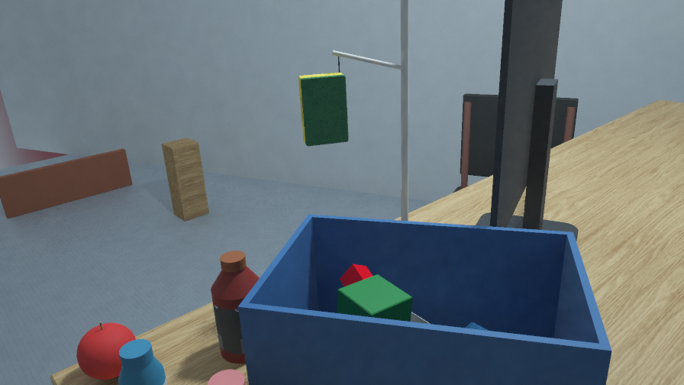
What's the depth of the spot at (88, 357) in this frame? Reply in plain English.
About 0.600m.
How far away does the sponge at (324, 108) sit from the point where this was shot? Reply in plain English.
I'd say 0.675m.
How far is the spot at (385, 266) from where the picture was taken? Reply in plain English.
I'd estimate 0.631m.
